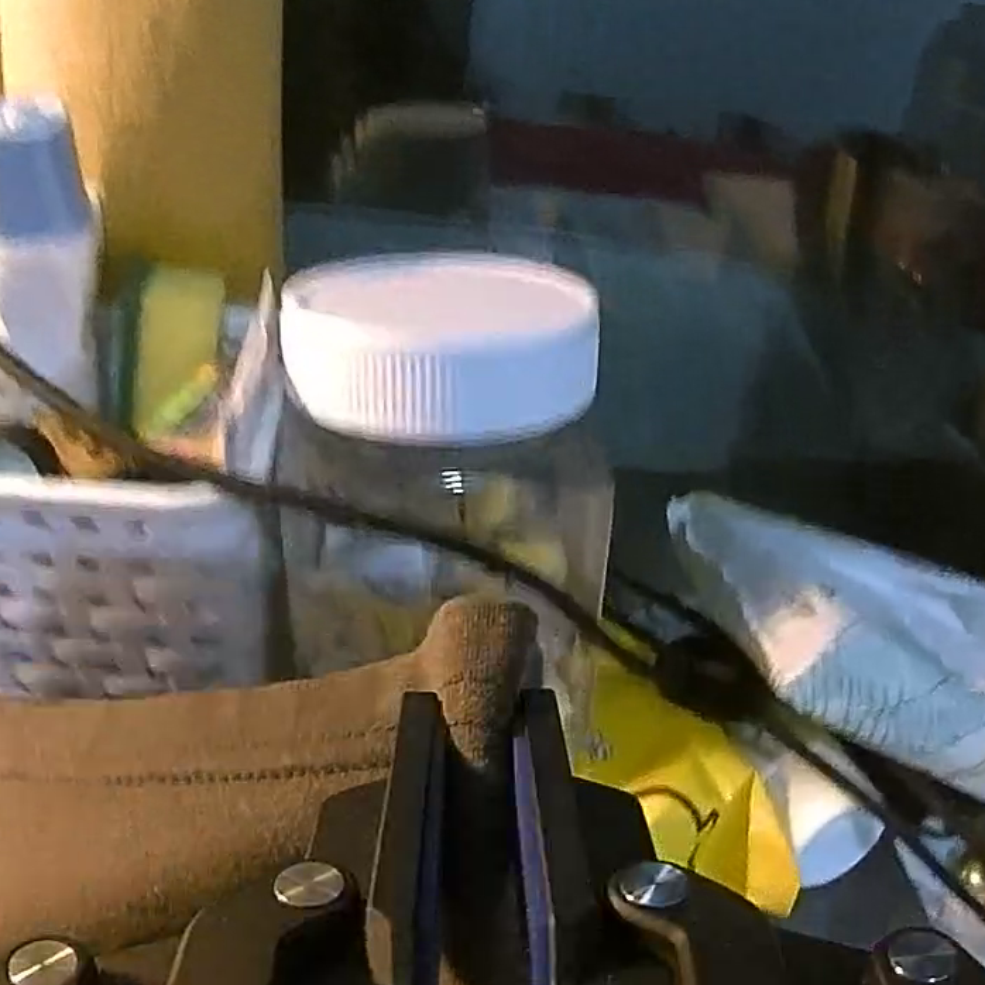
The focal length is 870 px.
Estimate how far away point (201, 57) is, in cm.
17.6
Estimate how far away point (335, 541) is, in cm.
16.7
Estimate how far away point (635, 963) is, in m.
0.07
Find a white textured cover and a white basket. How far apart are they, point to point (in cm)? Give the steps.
White textured cover: pixel (464, 343), depth ≈ 15.3 cm
White basket: pixel (33, 586), depth ≈ 15.9 cm
Offset in the image plane ≈ 9.9 cm
Depth offset = 15.9 - 15.3 = 0.6 cm
Total distance = √(offset in the image plane² + depth offset²) = √(9.9² + 0.6²) = 9.9 cm
